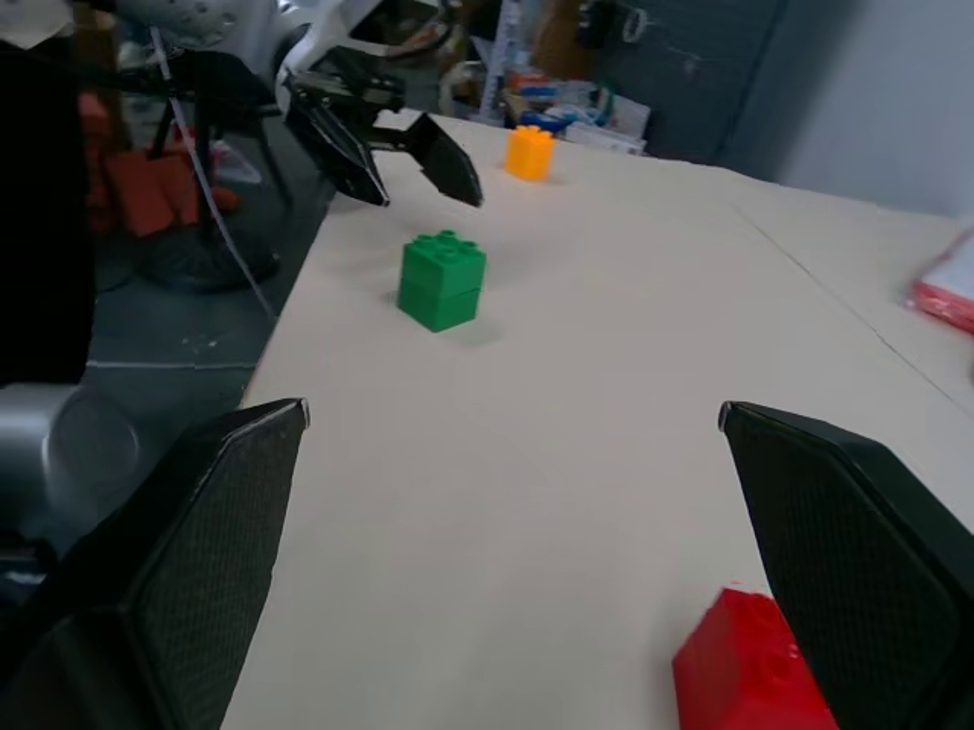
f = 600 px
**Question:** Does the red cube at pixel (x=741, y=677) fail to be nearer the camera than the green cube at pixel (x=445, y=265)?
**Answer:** no

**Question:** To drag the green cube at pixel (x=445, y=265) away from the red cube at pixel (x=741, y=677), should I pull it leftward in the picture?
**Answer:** yes

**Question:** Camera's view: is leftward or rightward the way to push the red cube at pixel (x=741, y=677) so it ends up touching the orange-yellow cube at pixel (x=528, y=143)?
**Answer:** leftward

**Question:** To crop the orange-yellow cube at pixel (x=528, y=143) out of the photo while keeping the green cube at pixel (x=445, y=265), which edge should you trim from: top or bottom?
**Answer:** top

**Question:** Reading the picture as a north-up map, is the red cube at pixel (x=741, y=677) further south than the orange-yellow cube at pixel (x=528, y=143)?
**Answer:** yes

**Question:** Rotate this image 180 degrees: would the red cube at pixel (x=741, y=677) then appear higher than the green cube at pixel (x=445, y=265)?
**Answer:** yes

